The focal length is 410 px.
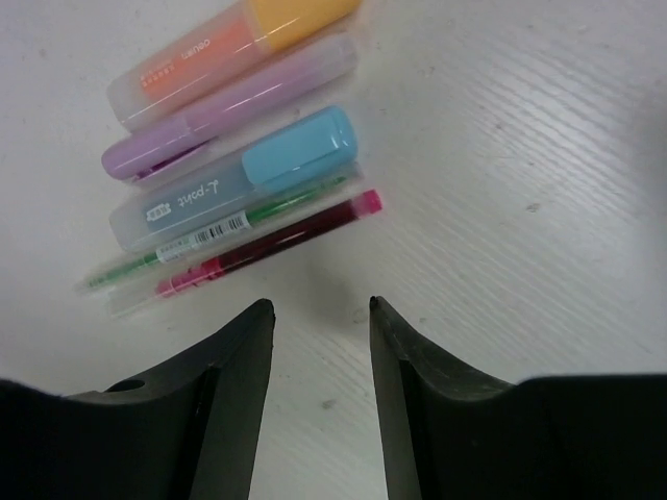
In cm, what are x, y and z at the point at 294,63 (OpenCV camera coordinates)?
(-1.6, -7.2, 15.5)

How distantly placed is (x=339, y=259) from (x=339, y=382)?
56 millimetres

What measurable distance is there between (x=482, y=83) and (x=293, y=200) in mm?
87

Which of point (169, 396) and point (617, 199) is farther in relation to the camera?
point (617, 199)

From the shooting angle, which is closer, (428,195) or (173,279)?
(428,195)

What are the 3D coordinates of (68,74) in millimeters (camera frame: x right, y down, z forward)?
(-126, -84, 192)

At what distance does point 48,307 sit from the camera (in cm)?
21.3

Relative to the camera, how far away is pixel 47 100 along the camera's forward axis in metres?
0.196

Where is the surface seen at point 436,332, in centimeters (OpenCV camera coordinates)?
(4.2, 3.4, 17.3)

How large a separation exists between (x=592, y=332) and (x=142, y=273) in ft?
0.647

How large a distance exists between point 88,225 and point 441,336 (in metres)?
0.175

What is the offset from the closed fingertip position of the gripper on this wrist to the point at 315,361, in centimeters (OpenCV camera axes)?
(-0.4, 3.0, 3.7)

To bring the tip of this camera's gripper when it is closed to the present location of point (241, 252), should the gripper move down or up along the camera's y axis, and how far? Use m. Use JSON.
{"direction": "up", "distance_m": 0.019}

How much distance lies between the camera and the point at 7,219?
0.689 feet

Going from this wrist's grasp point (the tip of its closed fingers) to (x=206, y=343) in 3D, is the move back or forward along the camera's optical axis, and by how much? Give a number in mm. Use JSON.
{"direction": "back", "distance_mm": 50}

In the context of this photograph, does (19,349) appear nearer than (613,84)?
No

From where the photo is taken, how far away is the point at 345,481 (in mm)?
192

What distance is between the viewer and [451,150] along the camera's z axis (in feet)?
0.532

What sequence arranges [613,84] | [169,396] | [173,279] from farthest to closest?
[173,279]
[613,84]
[169,396]

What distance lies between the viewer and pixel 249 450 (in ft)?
0.345

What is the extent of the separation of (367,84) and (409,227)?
2.36 inches

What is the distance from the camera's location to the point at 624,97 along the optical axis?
0.147 meters

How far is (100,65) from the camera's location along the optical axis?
0.616ft

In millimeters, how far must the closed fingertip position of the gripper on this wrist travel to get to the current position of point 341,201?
48

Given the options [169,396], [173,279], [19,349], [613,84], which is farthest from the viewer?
[19,349]

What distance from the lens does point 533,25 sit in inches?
5.92

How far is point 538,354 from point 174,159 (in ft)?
0.560
